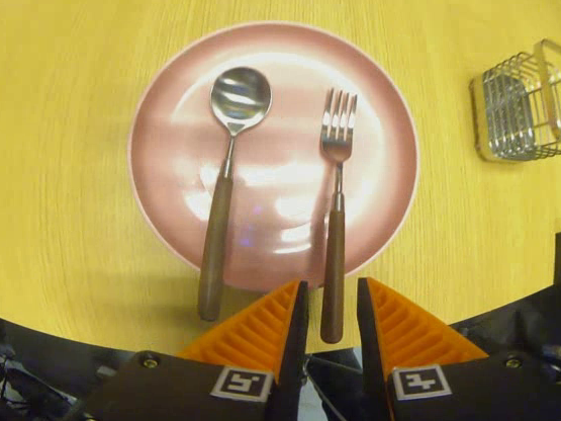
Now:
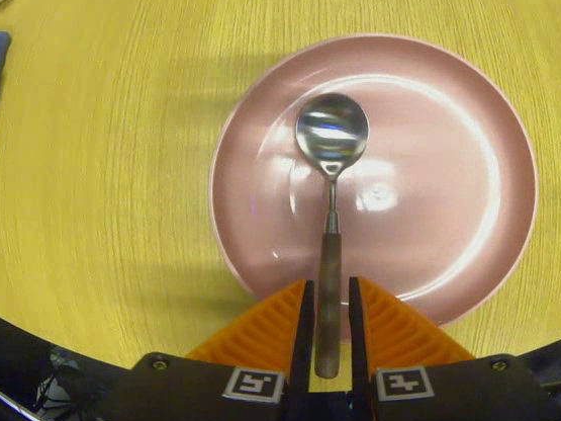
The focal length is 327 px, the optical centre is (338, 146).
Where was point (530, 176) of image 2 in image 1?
[412, 148]
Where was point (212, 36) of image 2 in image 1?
[142, 24]
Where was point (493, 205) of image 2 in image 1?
[377, 173]
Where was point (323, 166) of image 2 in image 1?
[229, 126]
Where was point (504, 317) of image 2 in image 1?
[406, 285]
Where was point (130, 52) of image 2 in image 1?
[74, 34]
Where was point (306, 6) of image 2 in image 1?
[224, 2]
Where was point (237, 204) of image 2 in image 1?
[148, 162]
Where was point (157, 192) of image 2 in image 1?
[83, 155]
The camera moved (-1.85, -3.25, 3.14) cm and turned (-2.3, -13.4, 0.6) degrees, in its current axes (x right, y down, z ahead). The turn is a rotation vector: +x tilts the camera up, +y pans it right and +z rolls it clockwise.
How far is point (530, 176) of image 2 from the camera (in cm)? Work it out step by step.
In image 1: (412, 148)
Lens distortion: too large to triangulate
Estimated depth: about 19.7 cm
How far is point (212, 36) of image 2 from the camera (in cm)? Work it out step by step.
In image 1: (142, 24)
Lens distortion: too large to triangulate
Estimated depth: about 20.8 cm
